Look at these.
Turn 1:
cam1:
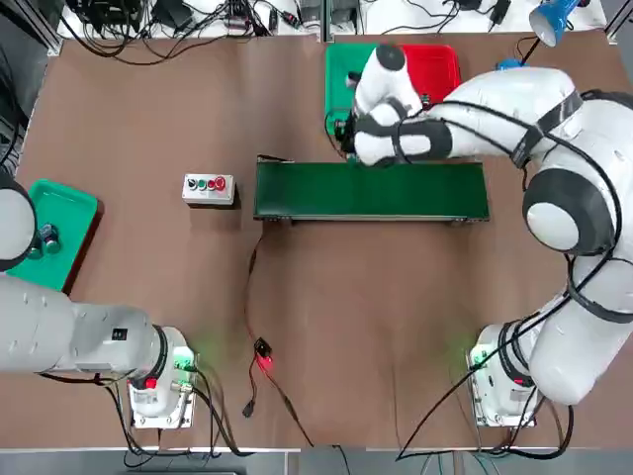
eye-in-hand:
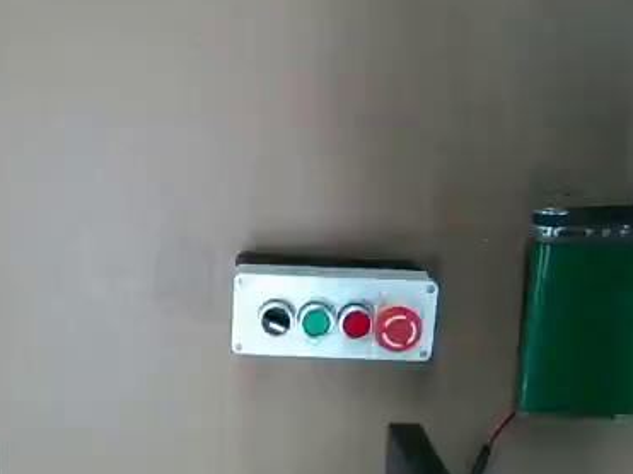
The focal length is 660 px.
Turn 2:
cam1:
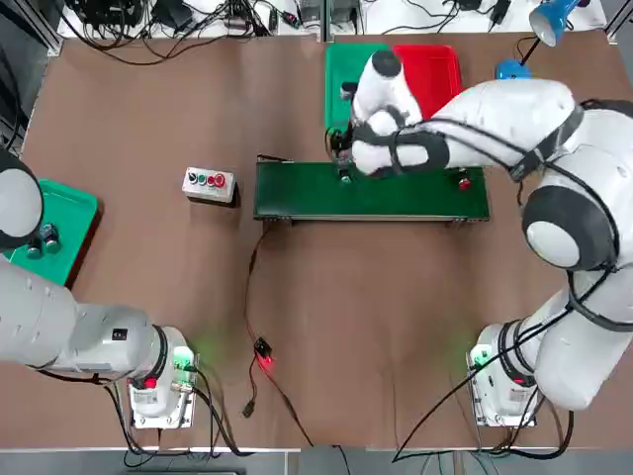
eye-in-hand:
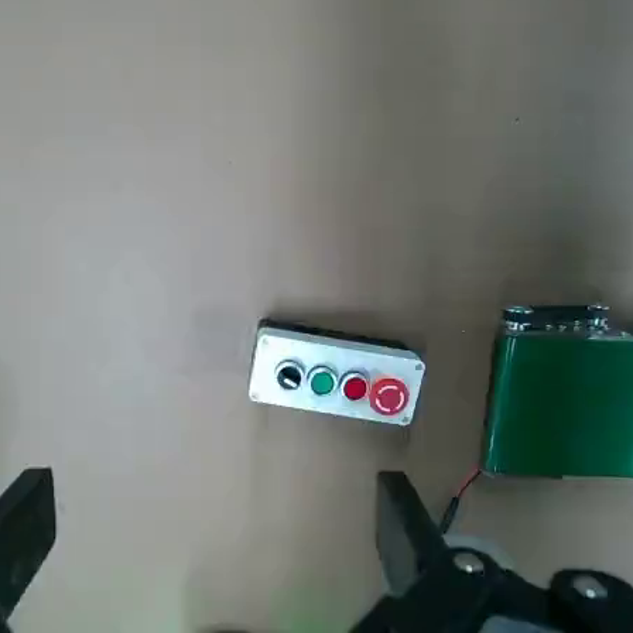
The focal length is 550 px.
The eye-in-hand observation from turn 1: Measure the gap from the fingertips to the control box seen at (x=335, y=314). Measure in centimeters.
40.8
